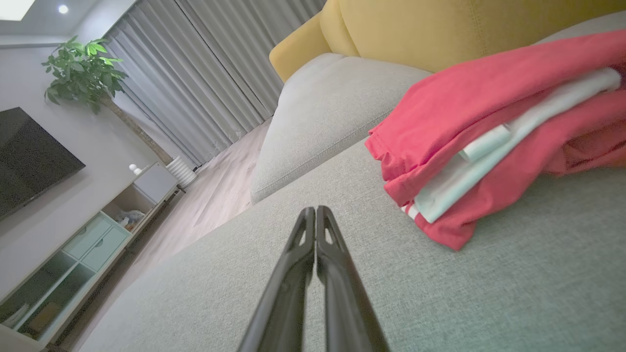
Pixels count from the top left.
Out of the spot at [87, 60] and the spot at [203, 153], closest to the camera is the spot at [87, 60].
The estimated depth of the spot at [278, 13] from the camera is 294 cm.
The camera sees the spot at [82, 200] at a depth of 216 cm.
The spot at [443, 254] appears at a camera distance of 16 cm.
